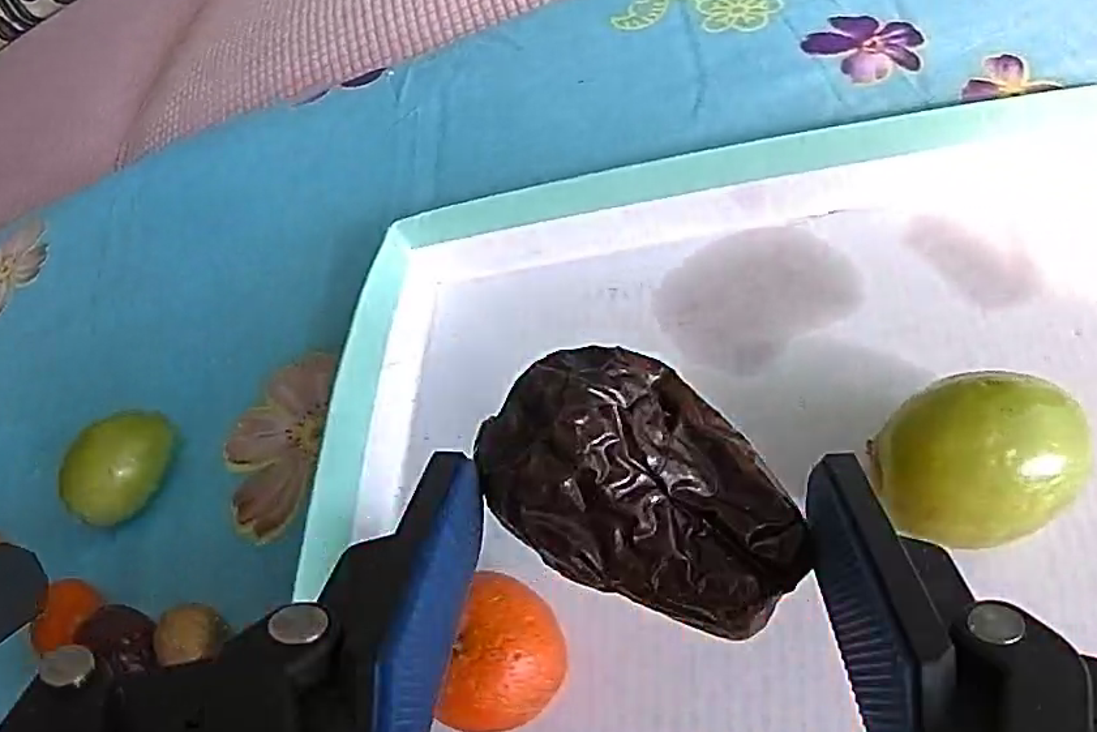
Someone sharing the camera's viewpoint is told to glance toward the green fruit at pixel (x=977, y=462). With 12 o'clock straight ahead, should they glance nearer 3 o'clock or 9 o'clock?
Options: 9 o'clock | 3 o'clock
3 o'clock

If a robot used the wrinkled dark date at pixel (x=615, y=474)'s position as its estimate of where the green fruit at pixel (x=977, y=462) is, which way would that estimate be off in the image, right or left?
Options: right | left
left

